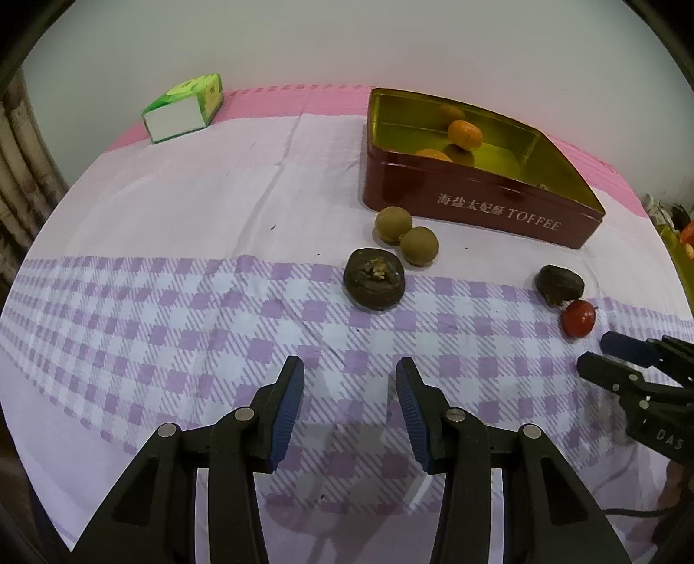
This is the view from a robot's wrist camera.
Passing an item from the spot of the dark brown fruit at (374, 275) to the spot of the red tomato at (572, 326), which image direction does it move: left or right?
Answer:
Right.
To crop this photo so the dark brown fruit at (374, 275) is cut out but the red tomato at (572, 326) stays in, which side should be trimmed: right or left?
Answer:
Left.
